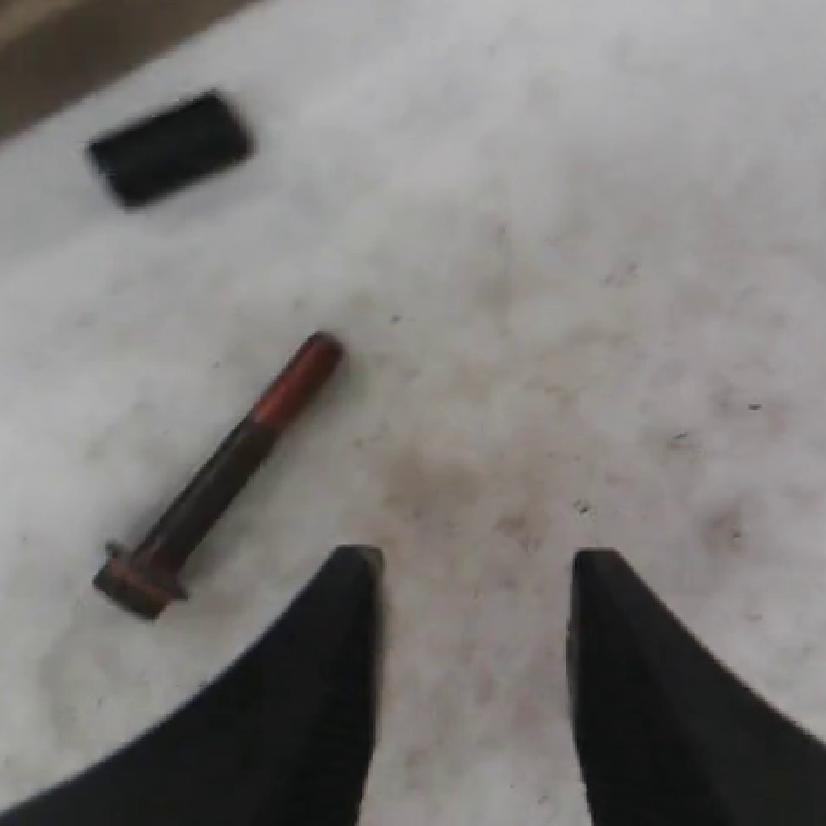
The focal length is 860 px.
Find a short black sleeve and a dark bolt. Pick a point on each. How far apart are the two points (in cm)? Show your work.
Short black sleeve: at (171, 147), depth ≈ 20.3 cm
Dark bolt: at (223, 480), depth ≈ 19.3 cm
Difference across the image ≈ 7.8 cm
Depth difference = 20.3 - 19.3 = 1.0 cm
Distance = √(difference across the image² + depth difference²) = √(7.8² + 1.0²) = 7.9 cm
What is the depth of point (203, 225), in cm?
21.8
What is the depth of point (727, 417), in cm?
23.4
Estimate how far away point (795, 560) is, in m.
0.227
